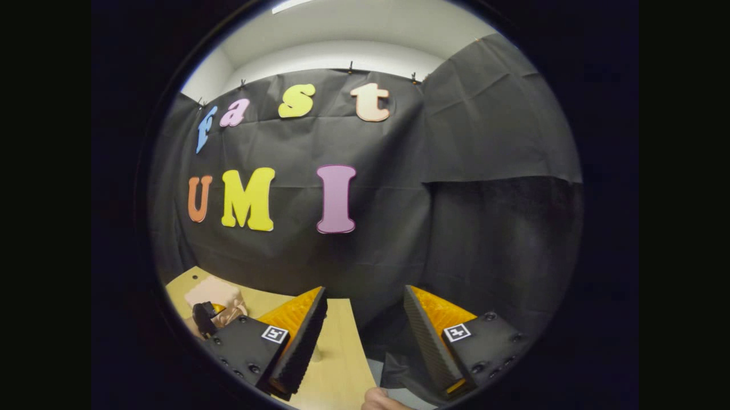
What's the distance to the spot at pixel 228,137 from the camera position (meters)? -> 0.731 meters.
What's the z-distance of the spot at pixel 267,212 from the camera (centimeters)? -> 78.6 centimeters.
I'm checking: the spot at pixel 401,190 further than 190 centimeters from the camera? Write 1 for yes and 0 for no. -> 0
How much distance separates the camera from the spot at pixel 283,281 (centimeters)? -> 80.5 centimeters.
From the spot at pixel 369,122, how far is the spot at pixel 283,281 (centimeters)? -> 98.0 centimeters.
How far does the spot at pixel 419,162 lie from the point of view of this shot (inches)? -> 34.4 inches.
